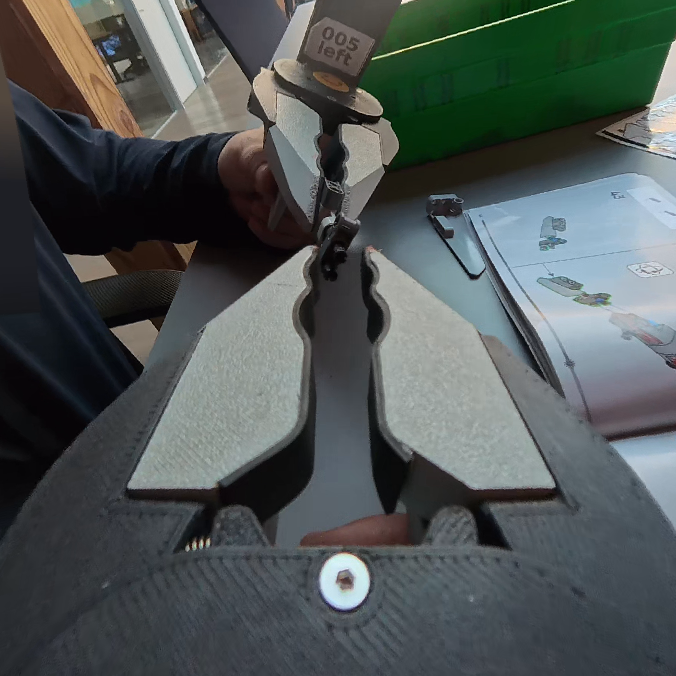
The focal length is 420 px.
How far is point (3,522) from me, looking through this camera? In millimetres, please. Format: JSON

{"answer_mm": 257}

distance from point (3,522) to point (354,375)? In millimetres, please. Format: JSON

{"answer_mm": 219}

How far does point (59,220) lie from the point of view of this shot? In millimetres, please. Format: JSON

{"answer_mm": 363}

